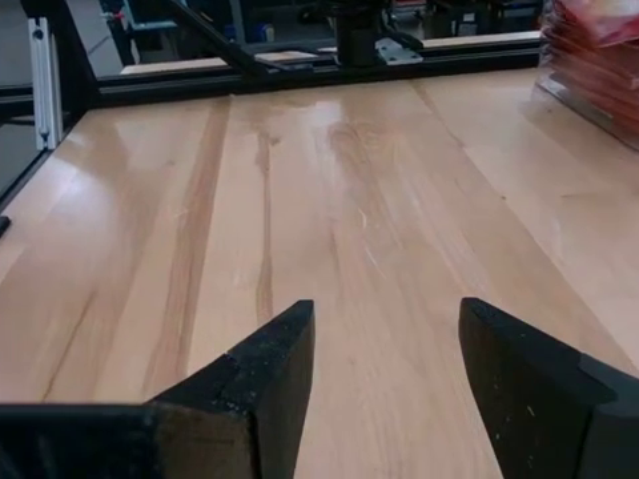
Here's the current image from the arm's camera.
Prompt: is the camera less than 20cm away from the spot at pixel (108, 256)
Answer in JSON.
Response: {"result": false}

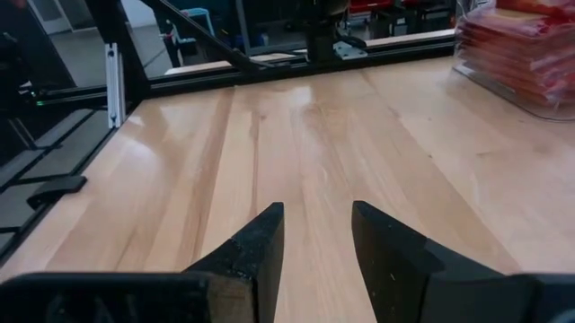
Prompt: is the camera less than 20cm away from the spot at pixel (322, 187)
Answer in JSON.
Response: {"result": false}

